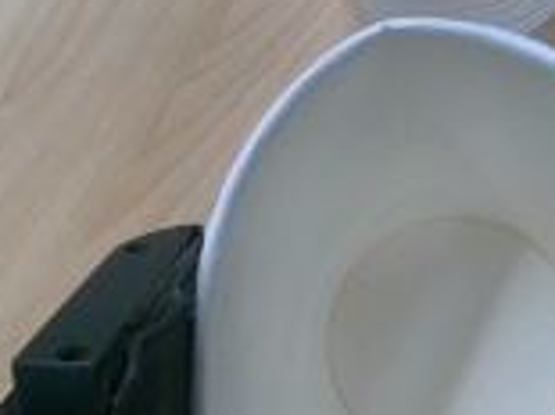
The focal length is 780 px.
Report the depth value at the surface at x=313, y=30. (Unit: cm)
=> The surface at x=313, y=30 sits about 24.9 cm away.
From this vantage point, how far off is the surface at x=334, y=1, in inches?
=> That's 9.8 in.
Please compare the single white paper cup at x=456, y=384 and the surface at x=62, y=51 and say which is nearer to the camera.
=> The single white paper cup at x=456, y=384 is closer.
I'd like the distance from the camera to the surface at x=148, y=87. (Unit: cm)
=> About 26.1 cm.
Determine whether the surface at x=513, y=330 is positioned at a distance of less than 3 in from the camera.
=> no
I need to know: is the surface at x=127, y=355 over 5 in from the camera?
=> no
